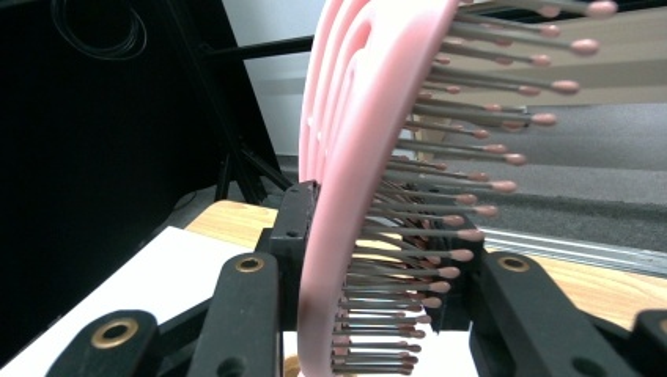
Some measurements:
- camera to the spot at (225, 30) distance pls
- 1212 millimeters
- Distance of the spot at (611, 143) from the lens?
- 1437 millimeters
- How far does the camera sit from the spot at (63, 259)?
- 1140 millimeters
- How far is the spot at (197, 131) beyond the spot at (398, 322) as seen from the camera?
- 1414 millimeters
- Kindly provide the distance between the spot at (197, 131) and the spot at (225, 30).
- 476 millimeters
